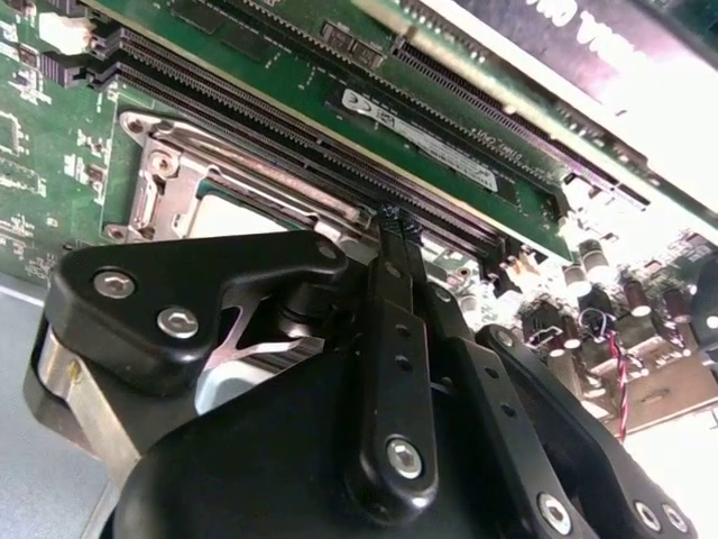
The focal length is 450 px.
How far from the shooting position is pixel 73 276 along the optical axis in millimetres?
70

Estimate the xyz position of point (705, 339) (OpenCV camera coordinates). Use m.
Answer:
(0.127, 0.026, 0.161)

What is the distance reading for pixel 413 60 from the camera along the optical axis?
108 millimetres

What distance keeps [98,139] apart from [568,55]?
0.150 m

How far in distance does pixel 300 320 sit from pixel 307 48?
7.0cm

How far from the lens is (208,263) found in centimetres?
8.8

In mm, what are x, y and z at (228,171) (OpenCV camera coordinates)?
(-43, -32, 147)

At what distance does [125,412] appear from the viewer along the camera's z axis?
2.58 inches

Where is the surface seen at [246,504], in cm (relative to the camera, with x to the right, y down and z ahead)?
(-1.4, 2.9, 5.4)

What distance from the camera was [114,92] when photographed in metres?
0.135

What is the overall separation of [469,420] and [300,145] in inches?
3.73

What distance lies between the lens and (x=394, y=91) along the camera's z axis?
0.407 ft

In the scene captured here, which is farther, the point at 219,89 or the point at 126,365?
the point at 219,89

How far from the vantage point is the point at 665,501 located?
80mm

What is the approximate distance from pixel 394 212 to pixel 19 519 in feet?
0.585

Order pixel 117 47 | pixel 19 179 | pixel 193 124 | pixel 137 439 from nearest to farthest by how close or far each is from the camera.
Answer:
1. pixel 137 439
2. pixel 117 47
3. pixel 193 124
4. pixel 19 179

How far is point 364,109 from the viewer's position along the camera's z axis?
110mm

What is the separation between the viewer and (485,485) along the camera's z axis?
0.071 m

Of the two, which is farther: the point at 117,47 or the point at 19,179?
the point at 19,179

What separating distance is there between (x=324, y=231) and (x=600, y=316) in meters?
0.105

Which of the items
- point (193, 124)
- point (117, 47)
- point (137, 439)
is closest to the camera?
point (137, 439)

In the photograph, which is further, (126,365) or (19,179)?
(19,179)

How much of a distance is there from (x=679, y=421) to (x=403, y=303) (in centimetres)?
12.7
